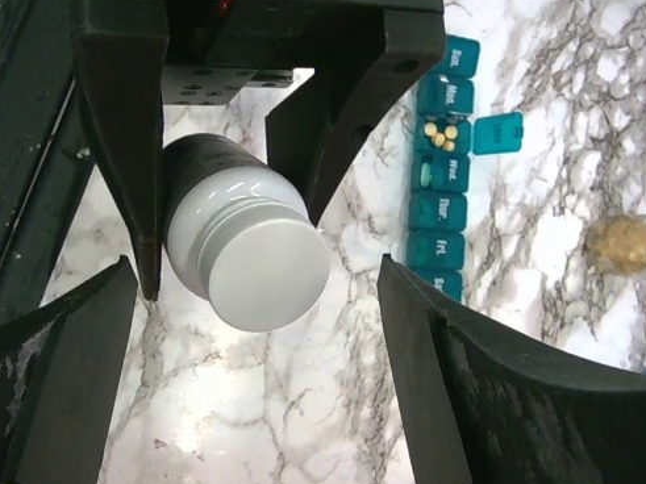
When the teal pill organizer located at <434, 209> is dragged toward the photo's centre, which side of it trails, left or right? right
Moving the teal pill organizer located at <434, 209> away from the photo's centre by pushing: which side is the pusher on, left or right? left
